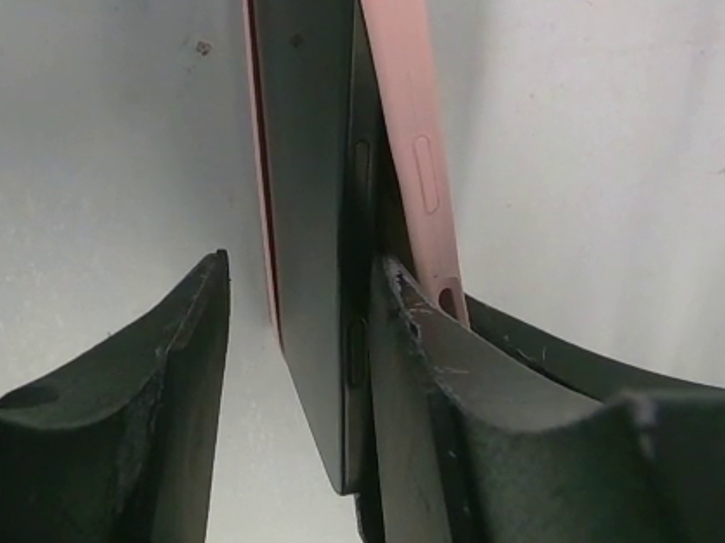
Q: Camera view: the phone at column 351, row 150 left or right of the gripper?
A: right
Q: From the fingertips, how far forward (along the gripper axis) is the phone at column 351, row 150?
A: about 0.4 inches
